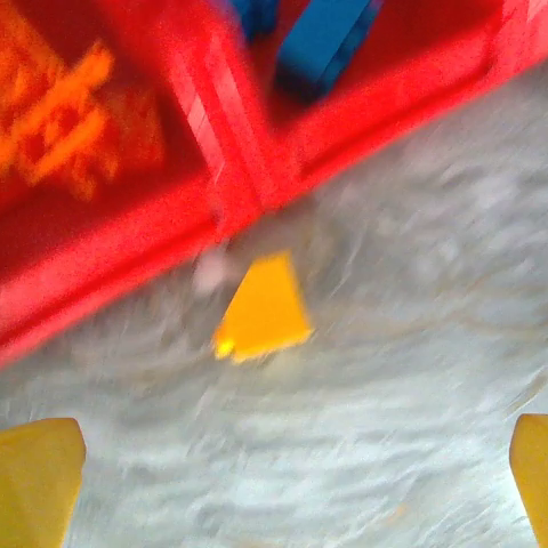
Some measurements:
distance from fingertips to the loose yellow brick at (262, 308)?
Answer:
around 7.3 centimetres
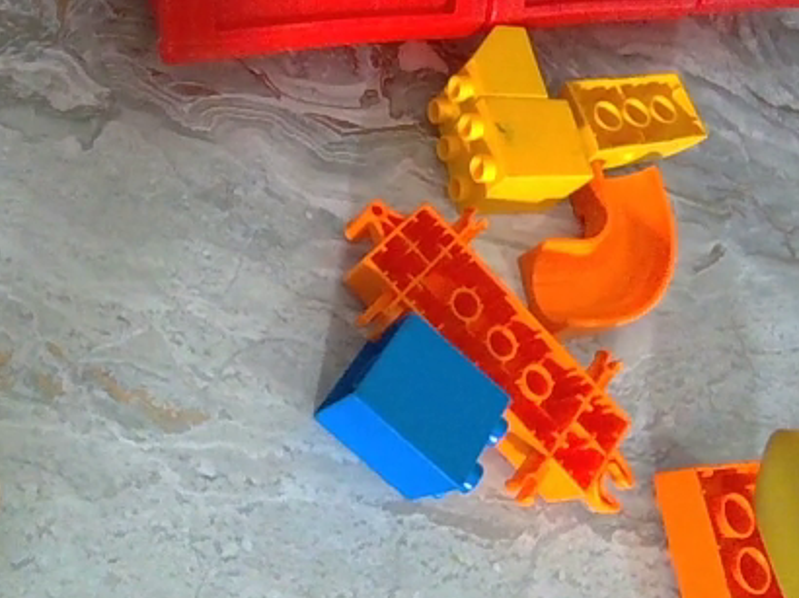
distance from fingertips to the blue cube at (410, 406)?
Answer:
around 11.4 centimetres
